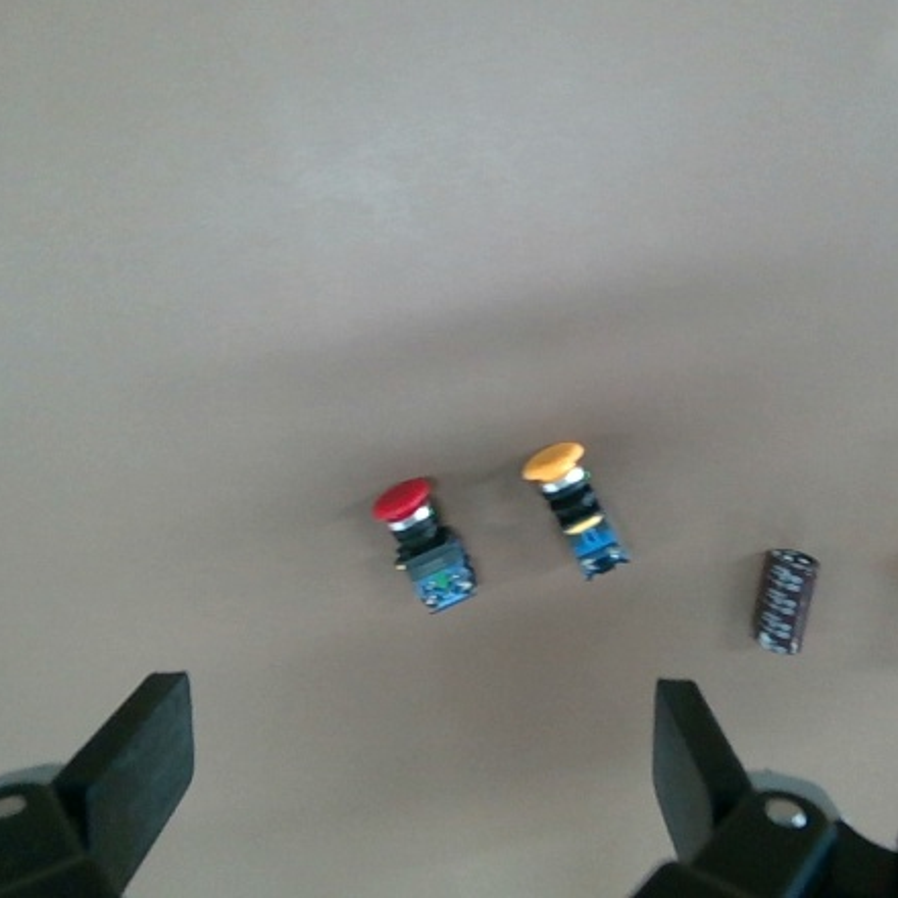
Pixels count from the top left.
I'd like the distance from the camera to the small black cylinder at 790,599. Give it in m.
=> ~0.495 m
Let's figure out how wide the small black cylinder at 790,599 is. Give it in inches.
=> ~1.3 in
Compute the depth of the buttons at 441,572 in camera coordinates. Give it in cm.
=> ~48.6 cm
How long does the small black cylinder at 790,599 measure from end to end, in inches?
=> ~2.7 in
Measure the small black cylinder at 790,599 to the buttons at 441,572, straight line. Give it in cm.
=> ~22.0 cm
